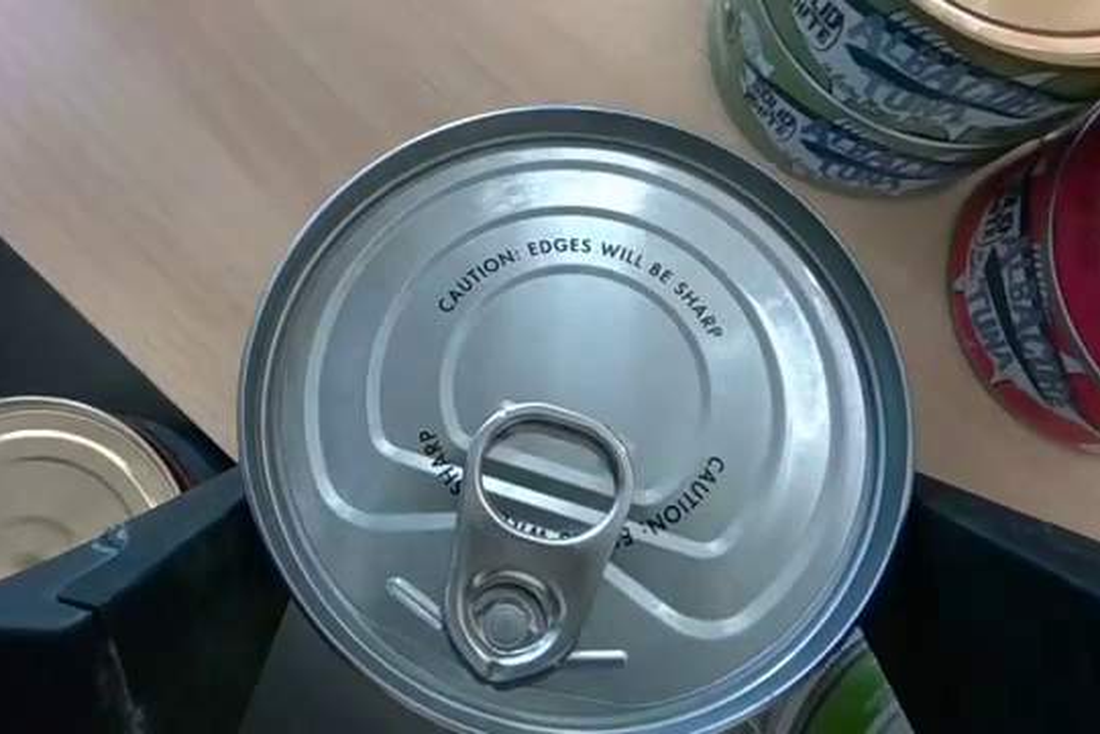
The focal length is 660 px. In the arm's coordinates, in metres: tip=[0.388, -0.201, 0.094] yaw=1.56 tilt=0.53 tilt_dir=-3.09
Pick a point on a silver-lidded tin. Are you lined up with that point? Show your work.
Silver-lidded tin: at (577, 398)
Going straight down, the gripper lands at: (577, 481)
Offset right in the image ≈ -0.002 m
Offset up in the image ≈ 0.010 m
Image right, in the arm's axes = (cos(yaw), sin(yaw)) = (cos(1.56), sin(1.56)) = (0.011, 1.000)
Image up, in the arm's axes = (-sin(yaw), cos(yaw)) = (-1.000, 0.011)
Move = offset right * image right + offset up * image up = -0.002 * (0.011, 1.000) + 0.010 * (-1.000, 0.011) = (-0.010, -0.002) m
New position = tip + move = (0.388, -0.201) + (-0.010, -0.002) = (0.378, -0.203) m
Length of the move = sqrt((-0.010)^2 + (-0.002)^2) = 0.010 m
Lined up (within 0.02 m)? 0.010 < 0.02, so yes
